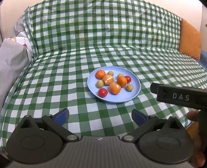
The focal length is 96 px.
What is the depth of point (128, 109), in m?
0.290
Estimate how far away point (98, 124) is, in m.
0.251
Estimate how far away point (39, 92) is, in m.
0.322
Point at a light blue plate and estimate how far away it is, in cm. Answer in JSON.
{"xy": [135, 80], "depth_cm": 36.6}
